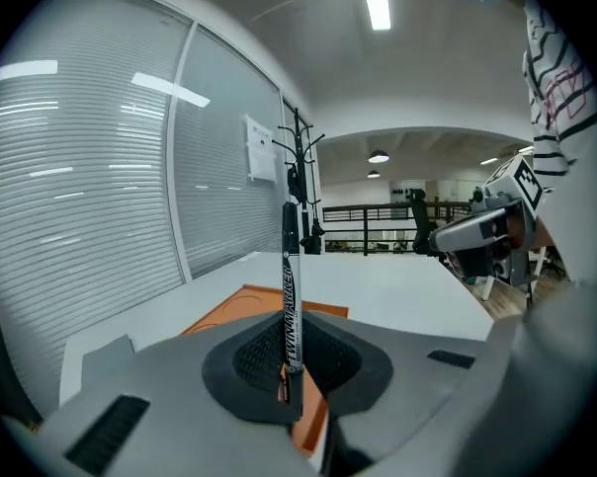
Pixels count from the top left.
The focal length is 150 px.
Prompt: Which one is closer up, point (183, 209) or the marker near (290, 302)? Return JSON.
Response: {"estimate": "marker near (290, 302)"}

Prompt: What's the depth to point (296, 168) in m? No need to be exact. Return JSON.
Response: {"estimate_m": 1.07}

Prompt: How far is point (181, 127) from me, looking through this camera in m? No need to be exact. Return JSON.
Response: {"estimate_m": 0.49}

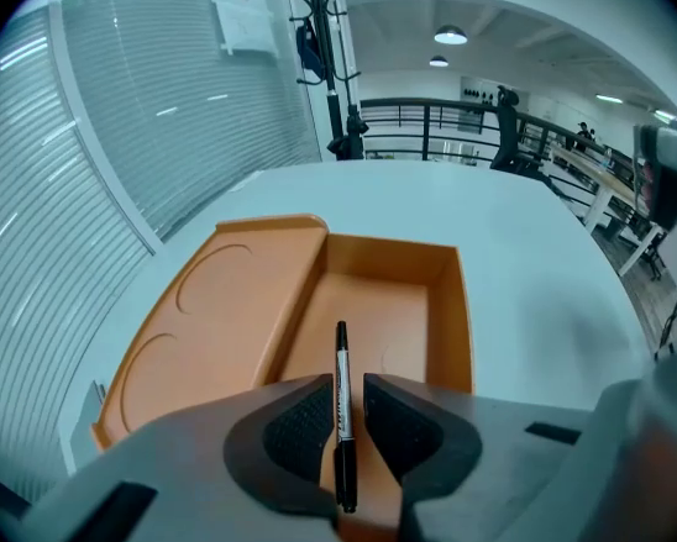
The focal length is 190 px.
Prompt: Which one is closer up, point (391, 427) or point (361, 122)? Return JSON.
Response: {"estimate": "point (391, 427)"}

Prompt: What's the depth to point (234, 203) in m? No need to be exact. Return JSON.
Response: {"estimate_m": 0.49}

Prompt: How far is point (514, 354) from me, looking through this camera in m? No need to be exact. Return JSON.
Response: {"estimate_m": 0.12}

